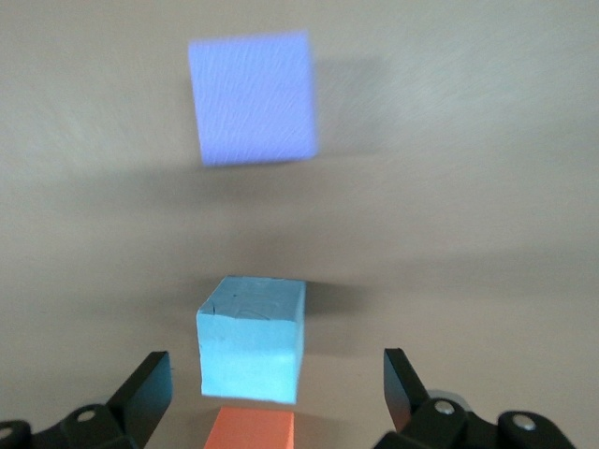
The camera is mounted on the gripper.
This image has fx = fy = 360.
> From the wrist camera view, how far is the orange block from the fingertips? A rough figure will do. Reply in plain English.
About 164 millimetres.
